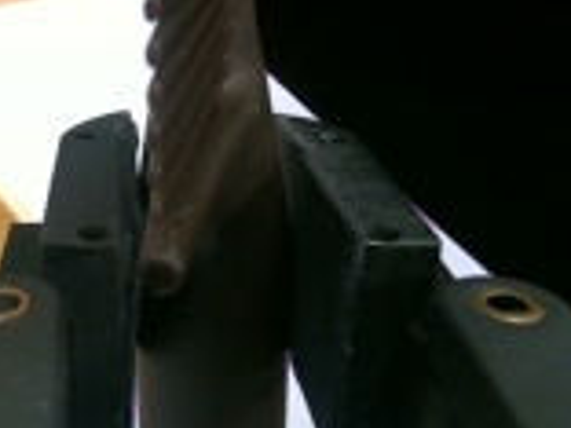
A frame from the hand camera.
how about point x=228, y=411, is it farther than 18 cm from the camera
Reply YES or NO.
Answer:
NO
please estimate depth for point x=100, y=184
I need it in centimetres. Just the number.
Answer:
8.9
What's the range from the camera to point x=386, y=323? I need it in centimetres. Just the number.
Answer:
8.2
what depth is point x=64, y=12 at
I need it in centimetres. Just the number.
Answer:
47.1
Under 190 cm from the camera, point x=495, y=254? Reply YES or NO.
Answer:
YES
